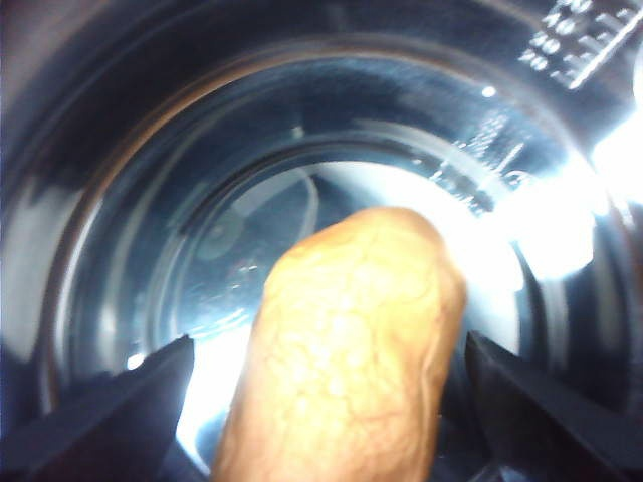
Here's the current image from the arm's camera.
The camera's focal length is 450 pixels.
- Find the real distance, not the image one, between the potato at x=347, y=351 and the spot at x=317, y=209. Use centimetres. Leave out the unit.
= 8.6
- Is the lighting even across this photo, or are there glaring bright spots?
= The lighting is uneven, with strong white glare on the shiny surfaces.
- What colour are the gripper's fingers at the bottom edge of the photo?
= The gripper's fingers are black.
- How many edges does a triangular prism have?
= Nine edges
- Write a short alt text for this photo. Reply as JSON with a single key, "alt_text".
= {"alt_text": "A lumpy orange-brown object between dark gripper fingers, above a shiny round container with white markings"}
